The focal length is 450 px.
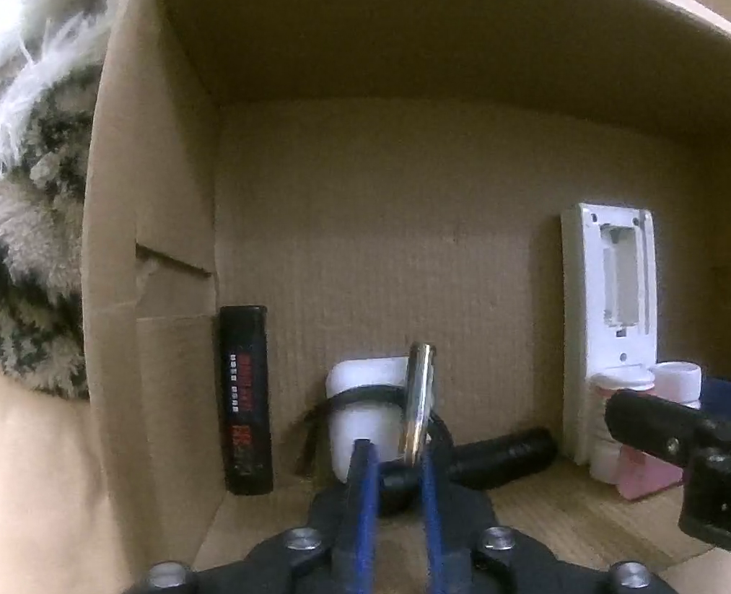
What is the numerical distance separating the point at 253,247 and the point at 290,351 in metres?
0.044

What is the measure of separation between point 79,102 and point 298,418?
16.1 cm

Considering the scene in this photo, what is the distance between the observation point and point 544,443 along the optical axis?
0.172 meters

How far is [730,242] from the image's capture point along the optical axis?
0.567ft

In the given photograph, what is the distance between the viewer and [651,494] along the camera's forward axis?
13.2 centimetres

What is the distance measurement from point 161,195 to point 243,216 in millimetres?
57

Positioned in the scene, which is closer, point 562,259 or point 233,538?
point 233,538

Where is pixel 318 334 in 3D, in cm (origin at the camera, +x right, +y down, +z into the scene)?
(-1.9, 1.5, 17.9)

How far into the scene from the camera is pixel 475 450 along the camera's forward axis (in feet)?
0.535

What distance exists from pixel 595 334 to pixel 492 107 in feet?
0.365

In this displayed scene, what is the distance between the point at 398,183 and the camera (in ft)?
0.597

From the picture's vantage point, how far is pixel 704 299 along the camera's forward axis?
19.2 cm

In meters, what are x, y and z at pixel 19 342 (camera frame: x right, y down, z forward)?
(-0.172, 0.017, 0.171)

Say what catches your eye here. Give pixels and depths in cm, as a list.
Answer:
- cardboard box [151,247]: 11.2 cm
- slim silver metal tube [418,400]: 15.2 cm
- black battery-like block [244,400]: 16.7 cm
- black cylinder [504,458]: 16.4 cm
- white container [352,413]: 16.0 cm

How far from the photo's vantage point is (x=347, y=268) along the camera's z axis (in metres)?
0.180

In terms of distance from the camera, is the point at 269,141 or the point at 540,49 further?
the point at 269,141

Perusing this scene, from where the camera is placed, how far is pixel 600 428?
0.519 ft

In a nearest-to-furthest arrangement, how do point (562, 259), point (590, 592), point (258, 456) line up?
point (590, 592) < point (258, 456) < point (562, 259)
